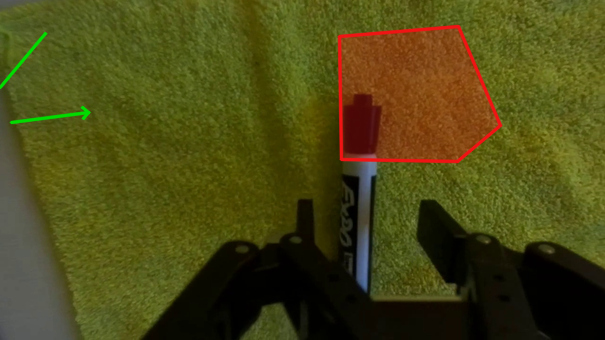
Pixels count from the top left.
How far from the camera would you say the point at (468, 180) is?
The camera is separated from the point at (468, 180) by 7.2 inches.
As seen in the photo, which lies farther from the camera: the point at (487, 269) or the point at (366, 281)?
Of the point at (487, 269) and the point at (366, 281), the more remote from the camera is the point at (366, 281).
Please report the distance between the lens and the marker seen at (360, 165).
The range from the camera to the marker seen at (360, 165) is 6.6 inches.
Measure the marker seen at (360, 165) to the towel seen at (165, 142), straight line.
The marker seen at (360, 165) and the towel seen at (165, 142) are 4.0 inches apart.
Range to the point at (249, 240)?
From the viewpoint of this photo, the point at (249, 240) is 7.5 inches away.
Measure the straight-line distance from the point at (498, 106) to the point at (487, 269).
The Euclidean distance from the point at (498, 106) to the point at (487, 269) measures 4.2 inches.
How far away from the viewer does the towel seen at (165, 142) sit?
From the look of it, the towel seen at (165, 142) is 7.1 inches from the camera.
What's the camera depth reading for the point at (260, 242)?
The depth of the point at (260, 242) is 7.5 inches.
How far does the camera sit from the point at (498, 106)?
Measured from the camera, the point at (498, 106) is 6.9 inches away.
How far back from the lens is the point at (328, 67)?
Seen from the camera, the point at (328, 67) lies at a depth of 6.8 inches.
